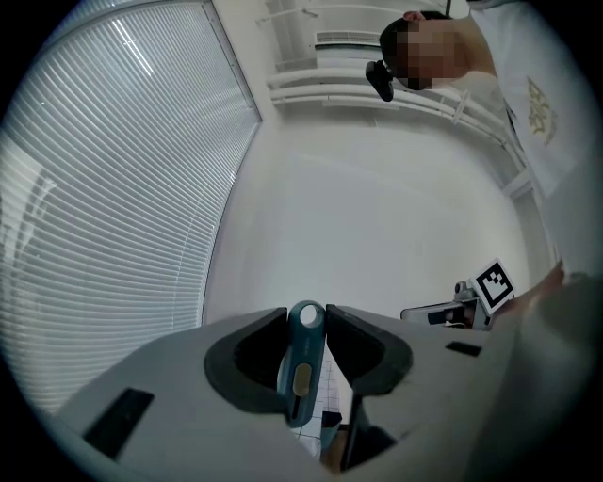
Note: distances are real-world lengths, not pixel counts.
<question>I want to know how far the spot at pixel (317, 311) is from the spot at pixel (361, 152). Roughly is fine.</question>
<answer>1352 mm.</answer>
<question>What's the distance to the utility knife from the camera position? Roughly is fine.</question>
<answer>85 mm.</answer>
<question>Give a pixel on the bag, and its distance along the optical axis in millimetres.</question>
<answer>Not visible.</answer>
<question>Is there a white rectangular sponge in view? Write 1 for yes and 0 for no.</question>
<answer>0</answer>
